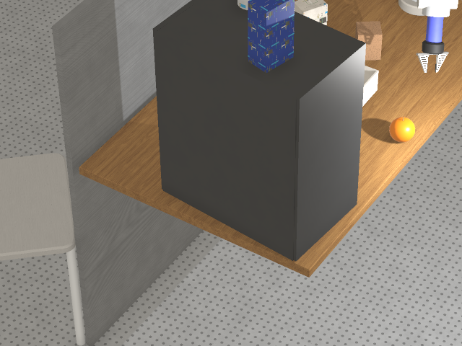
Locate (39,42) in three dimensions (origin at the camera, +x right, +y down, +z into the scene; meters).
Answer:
(-0.756, -0.514, 6.222)

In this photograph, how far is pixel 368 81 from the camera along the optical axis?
4.67 meters

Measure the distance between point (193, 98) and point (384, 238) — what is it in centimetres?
147.4

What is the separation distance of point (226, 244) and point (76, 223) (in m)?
0.83

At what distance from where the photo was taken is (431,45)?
453.6 cm

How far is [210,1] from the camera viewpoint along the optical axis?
4147 mm

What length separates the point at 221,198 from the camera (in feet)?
14.02

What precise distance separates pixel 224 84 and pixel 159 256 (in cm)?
133.3

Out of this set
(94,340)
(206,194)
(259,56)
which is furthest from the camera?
(94,340)

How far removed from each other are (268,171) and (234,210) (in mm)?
232

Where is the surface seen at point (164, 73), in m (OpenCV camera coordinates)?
(-0.175, -0.262, 4.129)

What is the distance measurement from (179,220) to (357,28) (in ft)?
3.01

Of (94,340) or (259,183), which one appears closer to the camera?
(259,183)

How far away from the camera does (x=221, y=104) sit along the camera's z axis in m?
4.04

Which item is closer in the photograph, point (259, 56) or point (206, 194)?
point (259, 56)

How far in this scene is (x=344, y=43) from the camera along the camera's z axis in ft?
13.14

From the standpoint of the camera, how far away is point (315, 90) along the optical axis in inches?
153.22

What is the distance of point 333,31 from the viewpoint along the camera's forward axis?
4045 mm

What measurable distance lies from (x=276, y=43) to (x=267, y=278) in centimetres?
151.4

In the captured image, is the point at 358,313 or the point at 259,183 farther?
the point at 358,313

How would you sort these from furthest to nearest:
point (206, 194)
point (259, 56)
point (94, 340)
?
1. point (94, 340)
2. point (206, 194)
3. point (259, 56)

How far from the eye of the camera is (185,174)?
4.32 m

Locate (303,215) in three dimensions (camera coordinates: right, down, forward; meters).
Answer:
(0.190, 0.113, 4.136)
